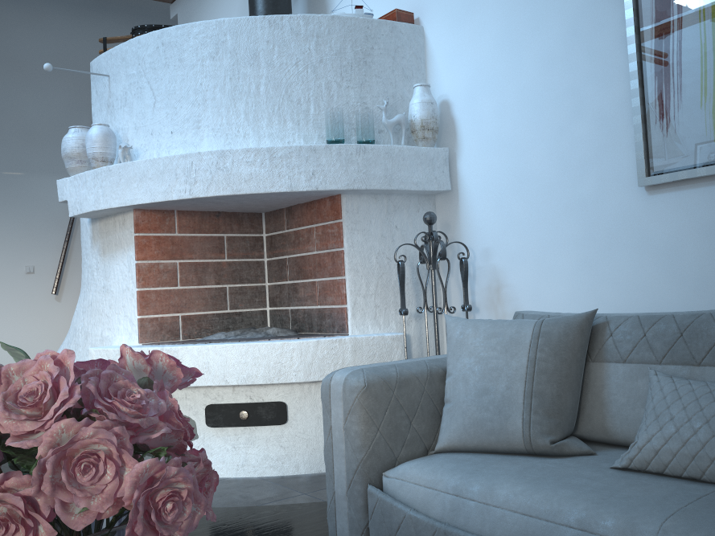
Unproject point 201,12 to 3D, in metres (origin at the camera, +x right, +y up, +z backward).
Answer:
(-1.26, 2.06, -5.73)

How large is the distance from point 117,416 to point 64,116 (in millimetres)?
7564

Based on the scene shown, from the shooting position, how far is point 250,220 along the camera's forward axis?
4148 mm

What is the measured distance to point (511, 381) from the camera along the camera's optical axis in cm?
222

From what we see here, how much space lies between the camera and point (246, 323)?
161 inches

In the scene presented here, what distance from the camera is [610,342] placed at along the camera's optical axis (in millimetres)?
2254

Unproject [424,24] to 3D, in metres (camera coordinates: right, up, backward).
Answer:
(0.37, 1.33, -3.89)

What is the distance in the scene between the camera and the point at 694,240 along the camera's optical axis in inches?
106

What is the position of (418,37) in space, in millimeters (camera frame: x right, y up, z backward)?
(333, 1257, -3865)

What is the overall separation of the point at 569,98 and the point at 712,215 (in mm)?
841

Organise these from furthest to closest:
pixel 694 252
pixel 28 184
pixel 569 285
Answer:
pixel 28 184, pixel 569 285, pixel 694 252

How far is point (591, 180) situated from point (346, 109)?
51.1 inches

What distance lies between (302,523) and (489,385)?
3.26 ft

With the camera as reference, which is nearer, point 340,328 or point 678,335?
point 678,335

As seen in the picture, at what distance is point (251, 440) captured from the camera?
11.5ft

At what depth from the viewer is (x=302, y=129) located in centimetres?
361

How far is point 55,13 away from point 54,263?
103 inches

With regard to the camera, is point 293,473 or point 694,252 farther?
point 293,473

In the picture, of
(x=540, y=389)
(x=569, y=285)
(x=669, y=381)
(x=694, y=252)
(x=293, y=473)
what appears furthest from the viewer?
(x=293, y=473)

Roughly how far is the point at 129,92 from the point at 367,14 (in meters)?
1.36

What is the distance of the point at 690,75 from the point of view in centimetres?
266

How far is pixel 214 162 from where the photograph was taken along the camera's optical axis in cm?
346
